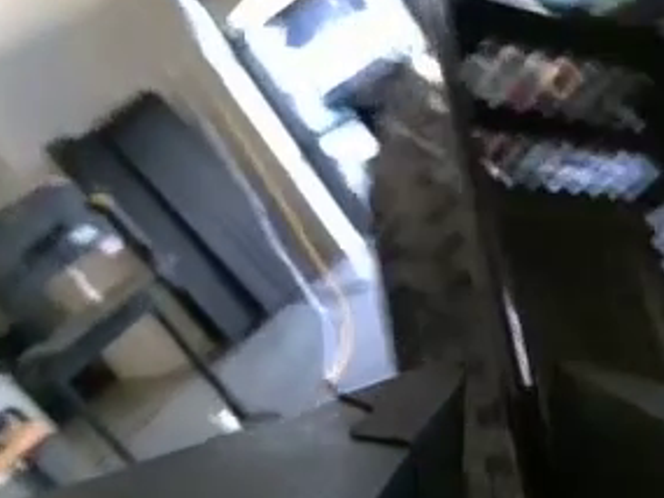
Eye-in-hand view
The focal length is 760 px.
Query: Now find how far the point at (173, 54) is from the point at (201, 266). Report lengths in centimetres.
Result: 124.3 cm.
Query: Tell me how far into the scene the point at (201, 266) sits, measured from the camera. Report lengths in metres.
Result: 4.457 m.
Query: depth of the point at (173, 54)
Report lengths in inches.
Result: 179.1 in.
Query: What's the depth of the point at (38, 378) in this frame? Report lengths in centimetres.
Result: 301.4 cm.
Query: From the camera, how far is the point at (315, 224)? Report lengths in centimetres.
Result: 456.1 cm.
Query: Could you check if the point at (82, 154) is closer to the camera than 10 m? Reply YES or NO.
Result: YES.
